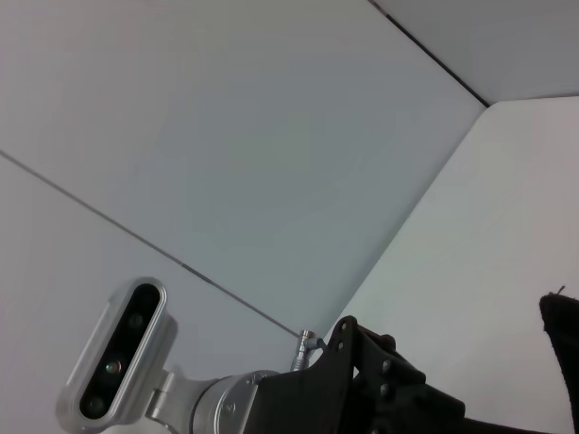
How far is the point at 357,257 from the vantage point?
0.77 metres

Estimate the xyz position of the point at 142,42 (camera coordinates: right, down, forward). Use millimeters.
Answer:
(-167, -198, 657)

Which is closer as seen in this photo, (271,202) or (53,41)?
(53,41)

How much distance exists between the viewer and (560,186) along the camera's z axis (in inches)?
21.79

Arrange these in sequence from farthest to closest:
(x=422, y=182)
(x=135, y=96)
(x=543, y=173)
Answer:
(x=422, y=182)
(x=135, y=96)
(x=543, y=173)

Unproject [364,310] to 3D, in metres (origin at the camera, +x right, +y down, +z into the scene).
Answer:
(0.094, 0.118, 0.718)

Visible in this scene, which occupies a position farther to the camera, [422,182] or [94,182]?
[422,182]

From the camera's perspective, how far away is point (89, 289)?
0.69 m

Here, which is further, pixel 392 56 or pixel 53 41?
pixel 392 56

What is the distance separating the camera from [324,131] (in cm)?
73.2

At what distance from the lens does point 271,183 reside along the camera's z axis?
726 mm

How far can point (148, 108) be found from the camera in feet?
2.20

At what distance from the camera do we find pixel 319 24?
0.71m

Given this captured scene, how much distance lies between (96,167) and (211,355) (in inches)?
10.91

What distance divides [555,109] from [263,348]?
0.46 m

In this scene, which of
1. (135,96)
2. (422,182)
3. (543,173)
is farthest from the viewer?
(422,182)

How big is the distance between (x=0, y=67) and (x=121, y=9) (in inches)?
5.65

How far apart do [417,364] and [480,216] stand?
17.9 centimetres

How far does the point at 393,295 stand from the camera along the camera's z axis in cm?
68.5

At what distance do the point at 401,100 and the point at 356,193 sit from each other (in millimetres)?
136

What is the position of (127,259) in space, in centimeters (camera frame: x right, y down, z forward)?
(-19.6, 5.2, 69.5)

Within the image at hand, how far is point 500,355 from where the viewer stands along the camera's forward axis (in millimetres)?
492

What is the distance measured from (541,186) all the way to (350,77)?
0.900ft
